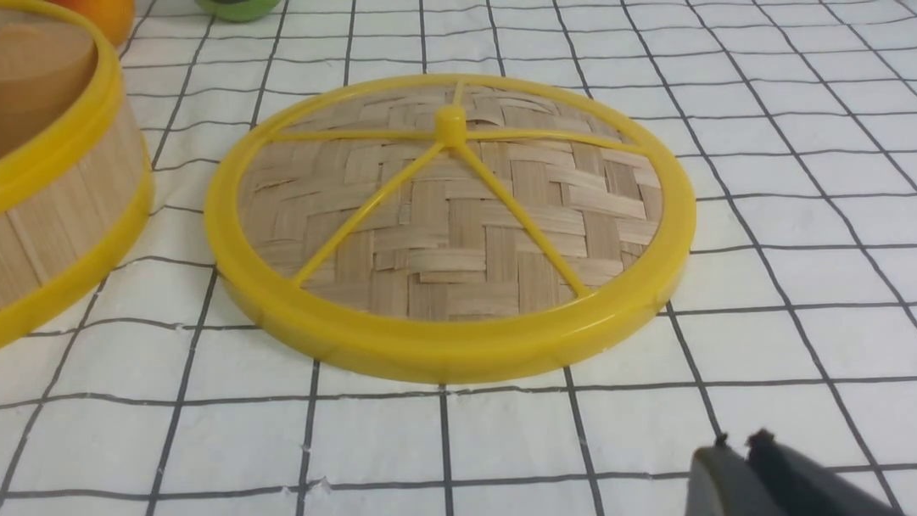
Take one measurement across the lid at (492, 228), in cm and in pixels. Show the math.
Physical size: about 21.2 cm
Opposite edges: (206, 228), (694, 228)
Size in pixels = 694 - 206 = 488 px
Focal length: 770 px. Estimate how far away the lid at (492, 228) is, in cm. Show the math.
Distance from the camera = focal length * physical size / size in pixels = 770 * 21.2 / 488 = 33.5 cm
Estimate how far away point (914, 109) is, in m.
0.429
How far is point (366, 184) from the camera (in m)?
0.342
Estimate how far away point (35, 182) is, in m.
0.298
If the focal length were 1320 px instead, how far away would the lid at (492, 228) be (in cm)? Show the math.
Distance from the camera = focal length * physical size / size in pixels = 1320 * 21.2 / 488 = 57.3 cm
